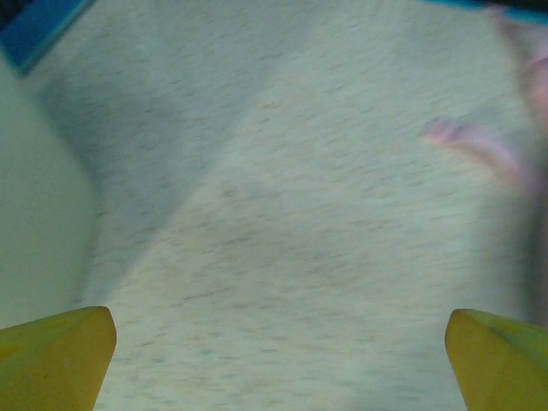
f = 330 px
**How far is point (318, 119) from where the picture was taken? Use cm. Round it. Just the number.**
30

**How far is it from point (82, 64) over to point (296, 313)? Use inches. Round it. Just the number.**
12

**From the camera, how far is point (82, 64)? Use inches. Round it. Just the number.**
12

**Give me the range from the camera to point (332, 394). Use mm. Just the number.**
191

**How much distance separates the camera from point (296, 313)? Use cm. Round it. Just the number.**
21

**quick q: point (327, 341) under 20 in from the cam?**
yes

